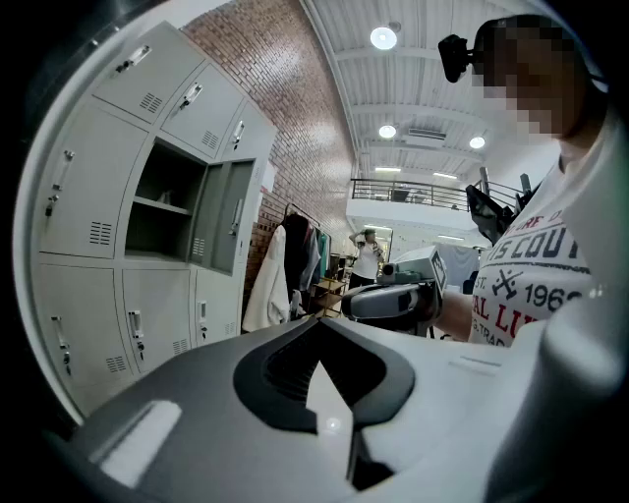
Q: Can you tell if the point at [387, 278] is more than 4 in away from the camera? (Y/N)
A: Y.
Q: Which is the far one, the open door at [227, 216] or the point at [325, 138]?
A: point at [325, 138]
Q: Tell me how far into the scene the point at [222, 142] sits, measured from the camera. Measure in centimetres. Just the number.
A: 53
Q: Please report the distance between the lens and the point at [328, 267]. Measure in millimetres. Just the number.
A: 2309
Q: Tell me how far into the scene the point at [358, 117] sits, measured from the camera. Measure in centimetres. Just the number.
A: 379
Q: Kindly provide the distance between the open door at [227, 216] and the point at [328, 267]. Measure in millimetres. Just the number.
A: 1944
